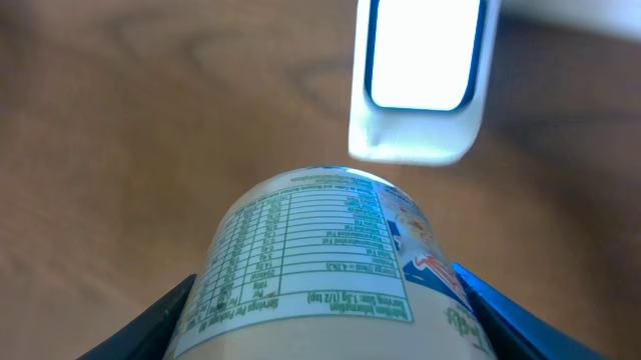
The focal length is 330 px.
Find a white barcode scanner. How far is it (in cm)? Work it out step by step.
Location: (424, 45)
Edge pixels: (352, 75), (485, 84)
Apparent size = sqrt((485 - 352)**2 + (84 - 75)**2) = 133 px
Real size ~ 9.0 cm
Distance = focal length * real size / apparent size = 330 * 9.0 / 133 = 22.3 cm
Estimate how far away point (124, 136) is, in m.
0.314
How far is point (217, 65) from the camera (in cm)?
31.3
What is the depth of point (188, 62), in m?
0.316
